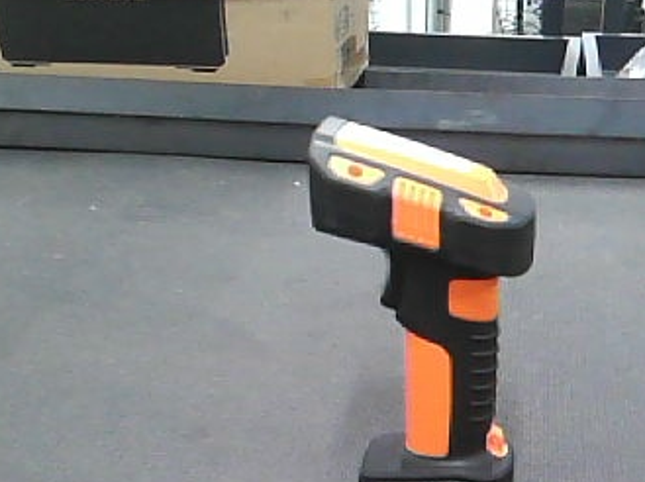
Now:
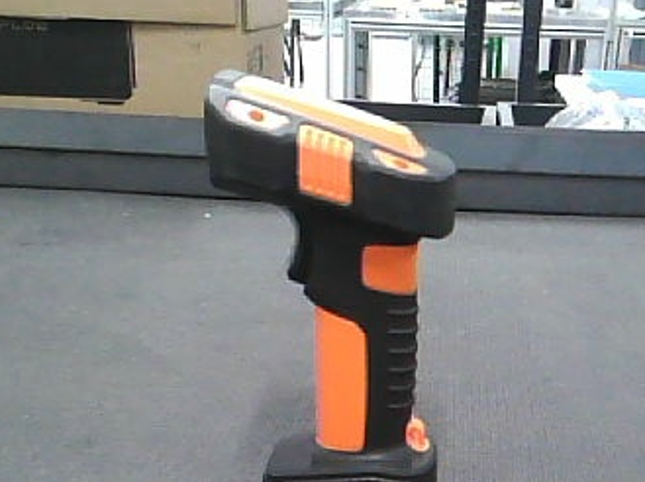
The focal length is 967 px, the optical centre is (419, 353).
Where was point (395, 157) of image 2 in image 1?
[479, 205]
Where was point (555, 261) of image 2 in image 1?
[634, 234]
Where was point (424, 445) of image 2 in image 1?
[503, 451]
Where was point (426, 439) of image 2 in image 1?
[504, 445]
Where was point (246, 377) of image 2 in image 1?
[339, 365]
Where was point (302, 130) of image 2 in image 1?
[396, 183]
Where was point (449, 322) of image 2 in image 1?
[528, 305]
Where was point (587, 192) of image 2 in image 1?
out of view
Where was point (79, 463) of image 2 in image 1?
[195, 454]
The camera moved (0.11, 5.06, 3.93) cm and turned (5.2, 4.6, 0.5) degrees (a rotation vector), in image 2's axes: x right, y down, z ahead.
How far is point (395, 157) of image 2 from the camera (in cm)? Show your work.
Match in image 1: (479, 205)
Lens distortion: small
With the camera's turn undone = (479, 205) rotated by (-5.2, -4.6, -0.5) degrees = (400, 294)
Shift in y = 294 - 157 = 137 px
Pixels from centre = 294 - 353 = -59 px
Depth = (focal length · move down - pixels from centre · move ahead) / shift = (967 · 5.06 - (-59) · 3.93) / 137 = (4893.02 - (-231.87)) / 137 = 5124.89 / 137 = 37.4 cm
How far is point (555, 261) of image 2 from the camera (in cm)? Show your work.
Match in image 1: (634, 234)
Lens distortion: small
With the camera's turn undone = (634, 234) rotated by (-5.2, -4.6, -0.5) degrees = (552, 322)
Shift in y = 322 - 261 = 61 px
Pixels from centre = 322 - 353 = -31 px
Depth = (focal length · move down - pixels from centre · move ahead) / shift = (967 · 5.06 - (-31) · 3.93) / 61 = (4893.02 - (-121.83)) / 61 = 5014.85 / 61 = 82.2 cm
